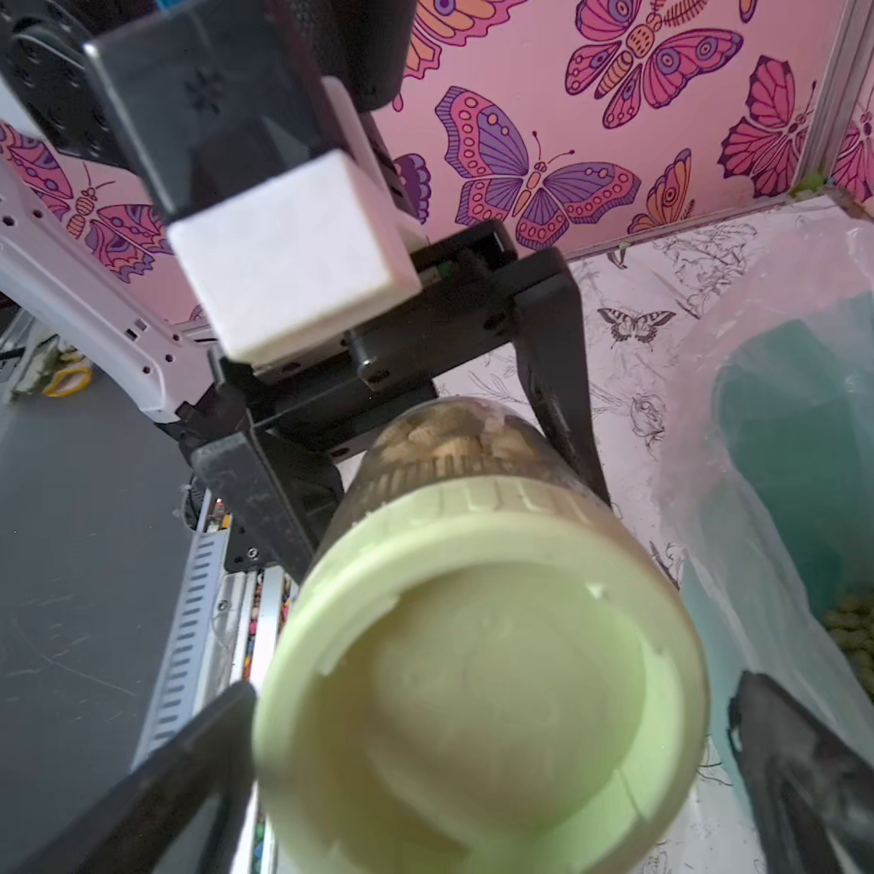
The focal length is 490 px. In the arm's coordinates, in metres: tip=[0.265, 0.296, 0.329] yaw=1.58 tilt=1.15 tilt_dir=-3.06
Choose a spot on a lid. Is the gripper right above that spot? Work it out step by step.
Lid: at (477, 704)
Spot straight below the gripper: (500, 709)
Offset right in the picture ~ -0.002 m
Offset up in the picture ~ -0.002 m
Picture right, in the arm's axes = (cos(yaw), sin(yaw)) = (cos(1.58), sin(1.58)) = (-0.009, 1.000)
Picture up, in the arm's axes = (-sin(yaw), cos(yaw)) = (-1.000, -0.009)
Move = offset right * picture right + offset up * picture up = -0.002 * (-0.009, 1.000) + (-0.002) * (-1.000, -0.009) = (0.002, -0.002) m
Target = tip + move = (0.265, 0.296) + (0.002, -0.002) = (0.267, 0.294) m
Distance to move = sqrt(0.002**2 + (-0.002)**2) = 0.003 m
Lined up (within 0.02 m)? 0.003 < 0.02, so yes
